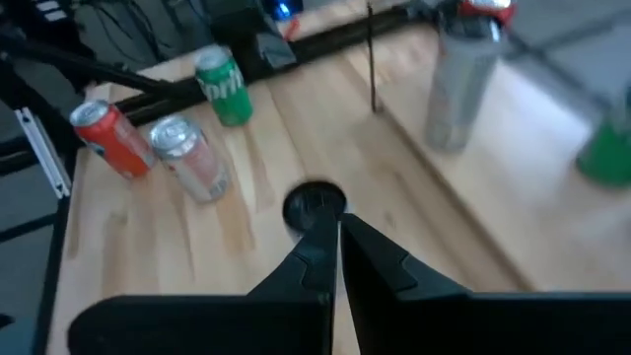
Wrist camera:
Based on this photo, what's the distance between the silver-and-red soda can at (104, 128) and the silver can at (189, 157)? -> 15.6 cm.
length the silver can at (189, 157) please -> 13.1 cm.
Jaw opening for the silver can at (189, 157)? -> 5.8 cm.
So how far away from us is the silver can at (189, 157) in this picture? -> 39.9 cm.
In the real world, how wide is the silver-and-red soda can at (104, 128)? -> 6.4 cm.
